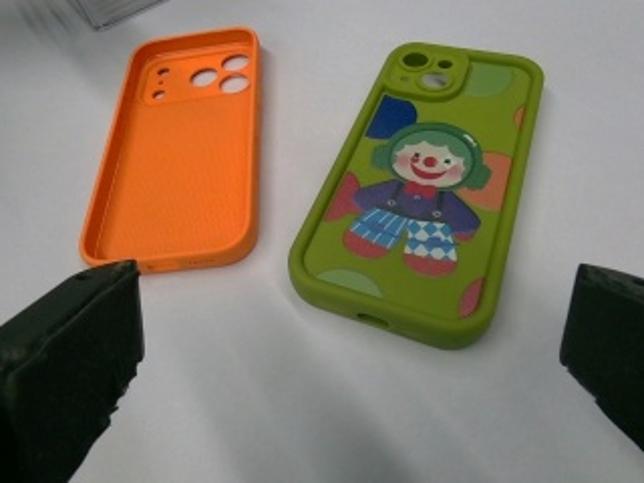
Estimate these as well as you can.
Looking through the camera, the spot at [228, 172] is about 20.7 cm away.
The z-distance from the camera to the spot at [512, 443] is 13.3 cm.
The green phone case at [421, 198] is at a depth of 17.5 cm.
